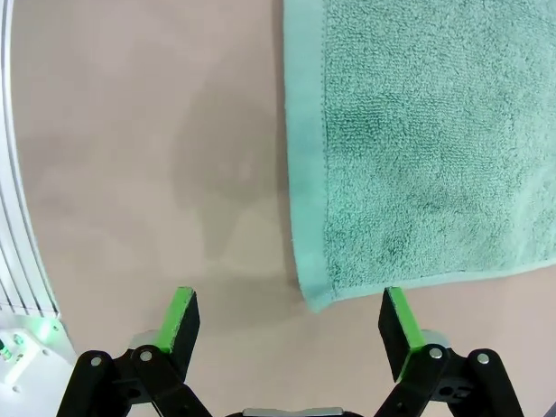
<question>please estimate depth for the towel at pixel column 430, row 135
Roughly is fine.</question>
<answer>About 146 millimetres.</answer>
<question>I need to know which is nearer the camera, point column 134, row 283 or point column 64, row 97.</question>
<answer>The closer one is point column 64, row 97.</answer>
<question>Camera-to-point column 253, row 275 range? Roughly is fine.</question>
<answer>The camera is 169 millimetres from point column 253, row 275.</answer>
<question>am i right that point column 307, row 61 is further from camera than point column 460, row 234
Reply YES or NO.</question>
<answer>NO</answer>
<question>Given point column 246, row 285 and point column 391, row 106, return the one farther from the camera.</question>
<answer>Point column 246, row 285 is farther.</answer>
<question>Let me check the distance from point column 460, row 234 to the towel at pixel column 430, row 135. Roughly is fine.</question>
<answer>63 millimetres or so.</answer>
